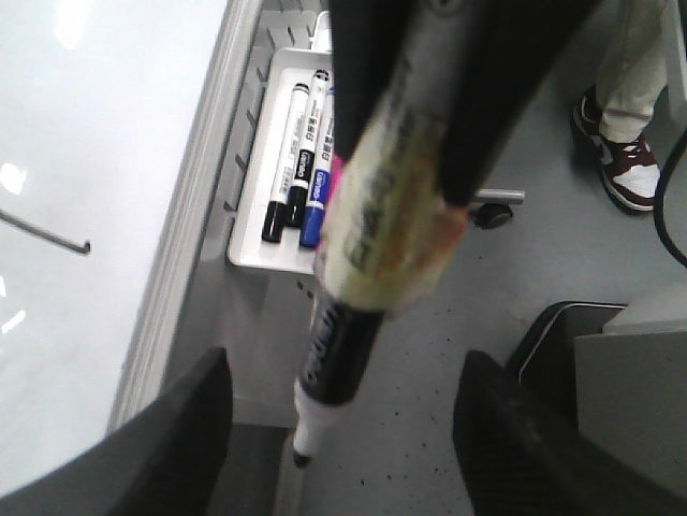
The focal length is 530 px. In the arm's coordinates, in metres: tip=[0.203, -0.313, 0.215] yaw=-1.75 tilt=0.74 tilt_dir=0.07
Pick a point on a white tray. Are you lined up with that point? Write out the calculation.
White tray: pixel (294, 65)
Where the gripper would land if it went straight down: (342, 387)
Error right in the image ≈ -0.097 m
Error up in the image ≈ 0.292 m
Image right, in the arm's axes = (cos(yaw), sin(yaw)) = (cos(-1.75), sin(-1.75)) = (-0.178, -0.984)
Image up, in the arm's axes = (-sin(yaw), cos(yaw)) = (0.984, -0.178)
Move = error right * image right + error up * image up = -0.097 * (-0.178, -0.984) + 0.292 * (0.984, -0.178) = (0.305, 0.043) m
Target = tip + move = (0.203, -0.313) + (0.305, 0.043) = (0.508, -0.270) m
Distance to move = sqrt(0.305^2 + 0.043^2) = 0.308 m
Lined up (within 0.02 m)? 0.308 >= 0.02, so no
